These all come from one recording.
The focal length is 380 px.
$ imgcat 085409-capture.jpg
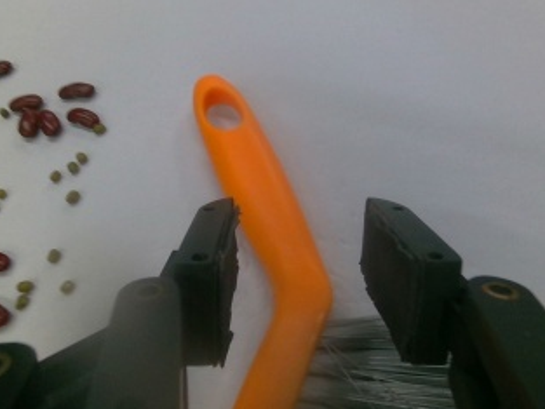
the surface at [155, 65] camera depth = 19.0 centimetres
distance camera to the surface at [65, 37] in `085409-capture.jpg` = 20.1 centimetres
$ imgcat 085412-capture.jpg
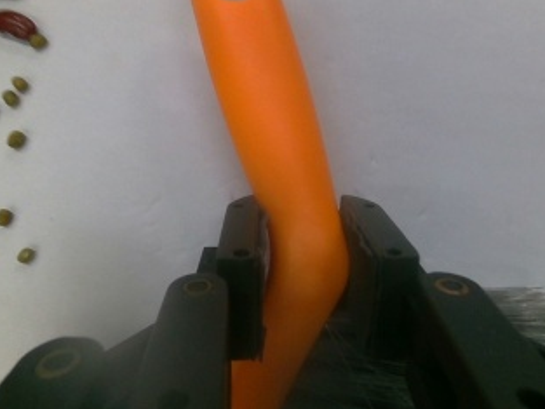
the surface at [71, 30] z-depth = 12.8 centimetres
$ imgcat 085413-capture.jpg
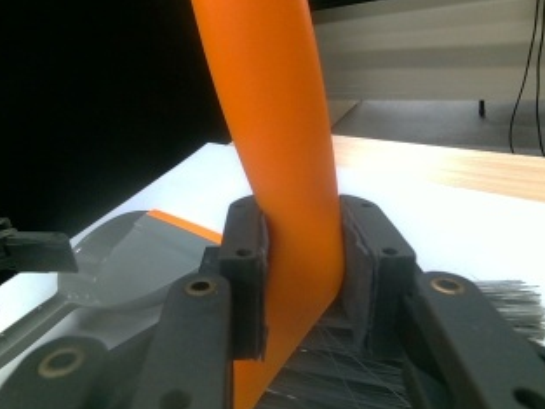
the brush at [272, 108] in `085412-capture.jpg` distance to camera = 8.2 centimetres
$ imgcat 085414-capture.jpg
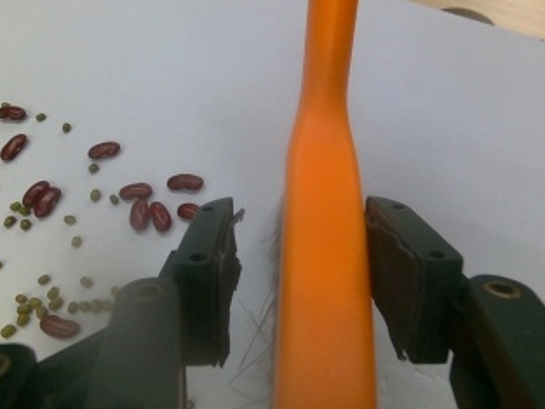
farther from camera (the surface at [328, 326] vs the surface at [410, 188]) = the surface at [410, 188]
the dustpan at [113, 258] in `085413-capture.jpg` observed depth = 42.5 centimetres
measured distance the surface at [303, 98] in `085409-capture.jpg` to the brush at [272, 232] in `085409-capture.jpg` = 8.0 centimetres
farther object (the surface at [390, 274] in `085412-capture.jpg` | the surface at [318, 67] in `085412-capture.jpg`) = the surface at [318, 67] in `085412-capture.jpg`
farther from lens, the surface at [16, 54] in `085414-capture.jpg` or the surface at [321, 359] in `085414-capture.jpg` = the surface at [16, 54] in `085414-capture.jpg`
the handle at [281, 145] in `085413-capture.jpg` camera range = 7.9 centimetres
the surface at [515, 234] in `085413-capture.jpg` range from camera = 30.0 centimetres
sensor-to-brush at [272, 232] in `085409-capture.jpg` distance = 12.6 centimetres
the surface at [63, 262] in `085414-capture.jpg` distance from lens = 16.7 centimetres
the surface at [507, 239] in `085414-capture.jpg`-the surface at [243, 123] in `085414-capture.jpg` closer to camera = the surface at [507, 239] in `085414-capture.jpg`
